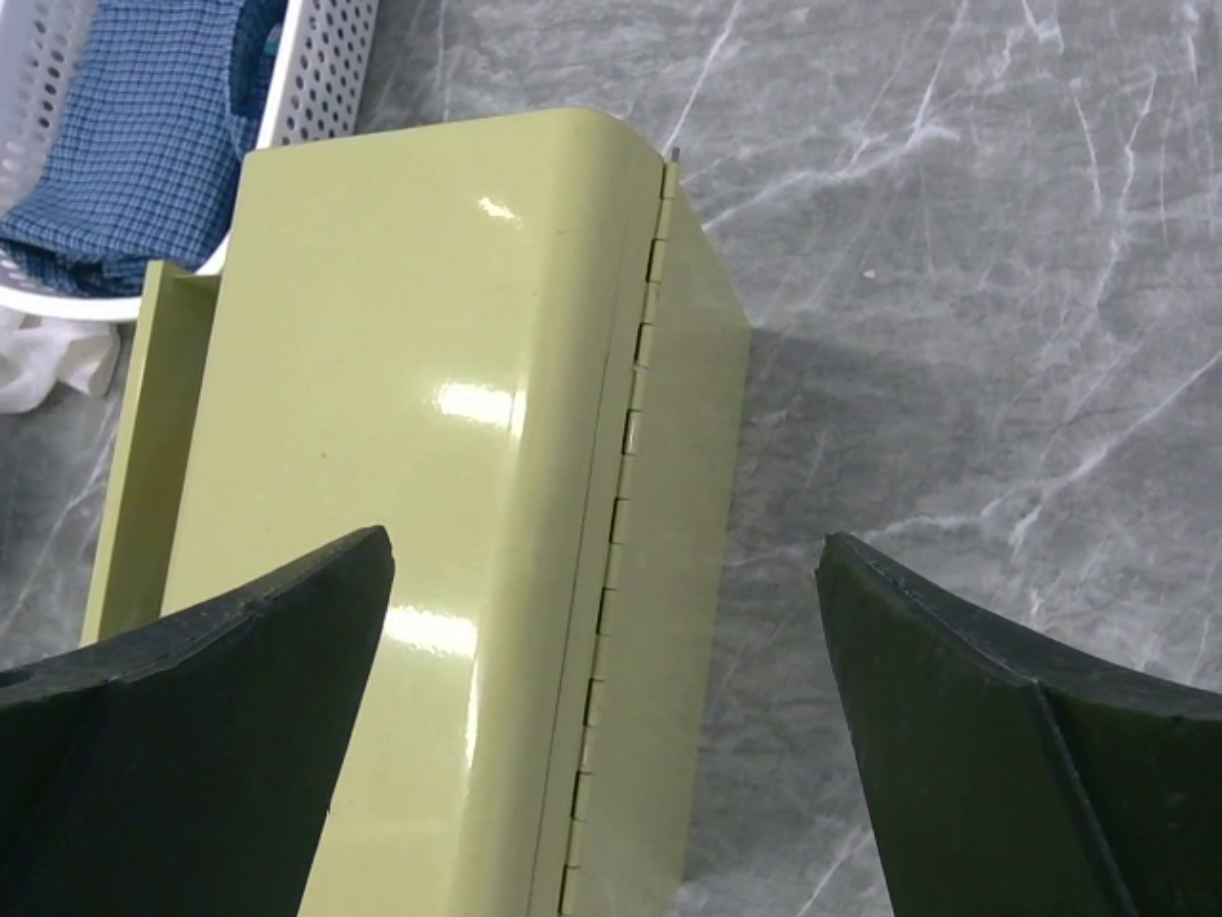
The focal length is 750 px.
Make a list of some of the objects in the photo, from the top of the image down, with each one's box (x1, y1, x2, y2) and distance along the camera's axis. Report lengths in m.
1. blue cloth: [0, 0, 286, 296], 0.458 m
2. pale green metal box: [84, 109, 748, 917], 0.194 m
3. white plastic bag: [0, 309, 120, 415], 0.510 m

